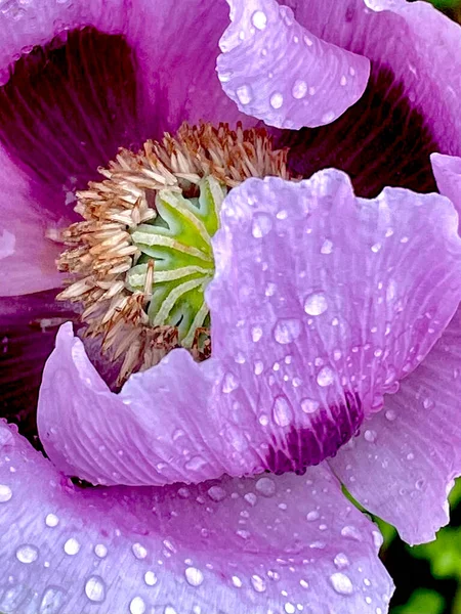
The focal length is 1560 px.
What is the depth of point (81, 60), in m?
0.21
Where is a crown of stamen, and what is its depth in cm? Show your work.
Location: (158, 240)
Endpoints: (102, 349), (221, 124)
Apparent size = sqrt((221 - 102)**2 + (349 - 124)**2) = 255 px
True size ~ 3.4 cm
Distance = focal length * true size / apparent size = 1560 * 3.4 / 255 = 20.8 cm
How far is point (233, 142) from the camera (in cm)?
21.1
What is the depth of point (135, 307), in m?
0.20
